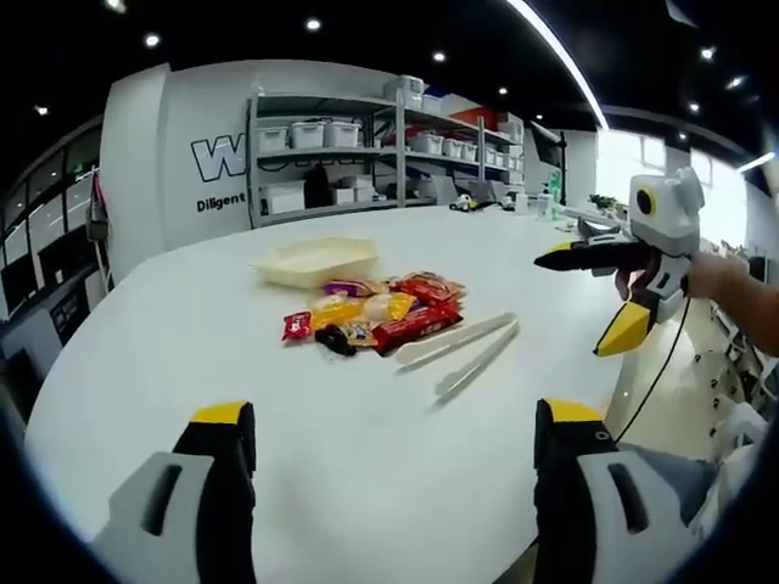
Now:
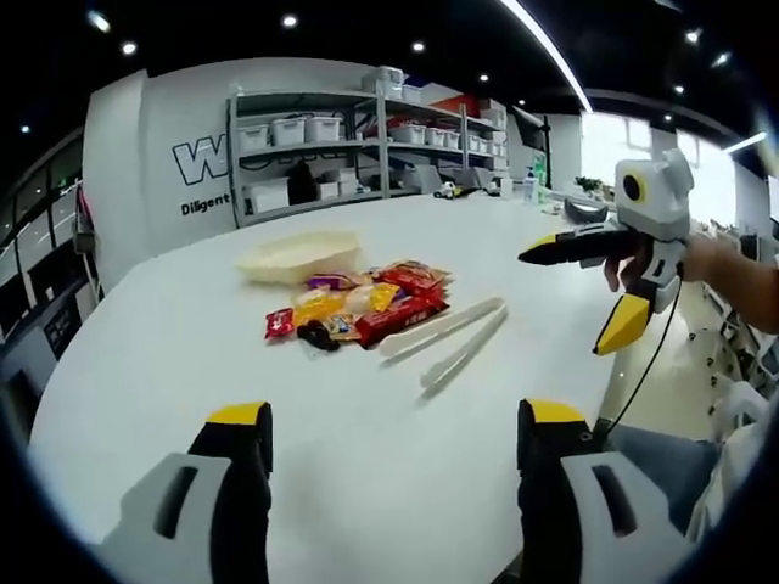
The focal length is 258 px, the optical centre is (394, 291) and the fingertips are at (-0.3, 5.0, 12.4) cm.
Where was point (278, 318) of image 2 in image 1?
[296, 320]
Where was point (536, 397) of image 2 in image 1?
[553, 397]
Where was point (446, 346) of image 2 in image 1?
[460, 357]
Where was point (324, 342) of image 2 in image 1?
[342, 347]
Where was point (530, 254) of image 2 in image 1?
[545, 259]
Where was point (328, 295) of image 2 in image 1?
[345, 301]
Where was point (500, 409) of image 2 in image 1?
[511, 417]
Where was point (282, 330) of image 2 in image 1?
[300, 332]
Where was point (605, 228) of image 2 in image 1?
[617, 239]
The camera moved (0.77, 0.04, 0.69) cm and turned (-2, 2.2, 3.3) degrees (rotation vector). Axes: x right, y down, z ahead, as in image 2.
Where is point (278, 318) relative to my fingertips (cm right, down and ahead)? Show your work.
In image 1: (296, 320)
Lens distortion: small
With the camera's turn undone = (296, 320) rotated by (2, -2.2, -3.3) degrees = (286, 317)
Parallax in x = 286 - 278 = 8 px, too small to triangulate
Depth ≈ 23.6 cm
Right of the camera ≈ -11.6 cm
Down from the camera ≈ 2.6 cm
From the fingertips = (right, down, depth) - fingertips = (-11.6, 2.6, 23.6) - (-0.3, 5.0, 12.4) = (-11.3, -2.4, 11.2) cm
Between the fingers? no
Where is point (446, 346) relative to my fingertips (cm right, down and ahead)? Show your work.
In image 1: (460, 357)
Lens distortion: small
With the camera's turn undone = (460, 357) rotated by (2, -2.2, -3.3) degrees = (452, 343)
Parallax in x = 452 - 446 = 6 px, too small to triangulate
Depth ≈ 20.9 cm
Right of the camera ≈ 4.3 cm
Down from the camera ≈ 4.6 cm
From the fingertips = (right, down, depth) - fingertips = (4.3, 4.6, 20.9) - (-0.3, 5.0, 12.4) = (4.6, -0.4, 8.5) cm
Between the fingers? no
